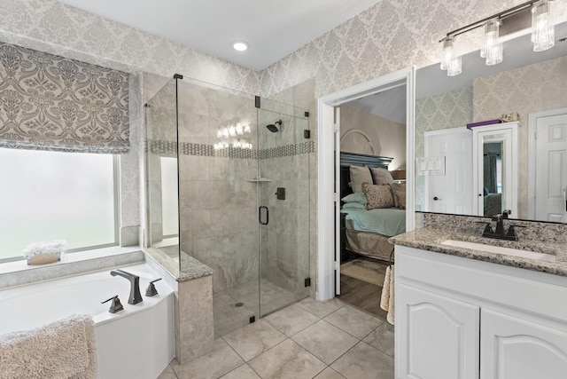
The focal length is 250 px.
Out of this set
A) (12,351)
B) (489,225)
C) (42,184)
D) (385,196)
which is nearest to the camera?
(12,351)

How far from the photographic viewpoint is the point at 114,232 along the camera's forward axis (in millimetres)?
2621

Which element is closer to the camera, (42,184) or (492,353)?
(492,353)

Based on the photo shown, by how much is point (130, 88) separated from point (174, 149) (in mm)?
1112

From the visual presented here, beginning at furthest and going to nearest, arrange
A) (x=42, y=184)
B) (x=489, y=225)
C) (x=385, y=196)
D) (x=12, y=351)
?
(x=385, y=196)
(x=42, y=184)
(x=489, y=225)
(x=12, y=351)

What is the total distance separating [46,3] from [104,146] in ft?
3.72

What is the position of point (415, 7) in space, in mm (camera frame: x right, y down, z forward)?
(970, -1330, 1823)

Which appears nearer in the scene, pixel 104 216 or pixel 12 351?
pixel 12 351

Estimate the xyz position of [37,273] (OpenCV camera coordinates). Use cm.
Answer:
(-201, 69, 204)

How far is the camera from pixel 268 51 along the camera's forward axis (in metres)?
2.80

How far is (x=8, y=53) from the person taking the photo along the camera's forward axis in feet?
6.50

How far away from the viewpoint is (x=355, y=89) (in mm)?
2223

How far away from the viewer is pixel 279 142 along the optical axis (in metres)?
2.72

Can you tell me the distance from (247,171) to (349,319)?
172cm

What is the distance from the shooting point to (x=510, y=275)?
42.2 inches

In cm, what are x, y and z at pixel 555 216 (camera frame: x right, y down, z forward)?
(148, 15, 136)

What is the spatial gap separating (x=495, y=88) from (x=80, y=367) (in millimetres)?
2778

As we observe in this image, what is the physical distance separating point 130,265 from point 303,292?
5.78 ft

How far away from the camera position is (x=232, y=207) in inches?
104

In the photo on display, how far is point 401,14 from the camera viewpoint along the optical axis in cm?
189

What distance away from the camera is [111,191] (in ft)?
8.52

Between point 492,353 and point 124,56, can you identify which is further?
point 124,56

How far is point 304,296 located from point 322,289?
236 mm
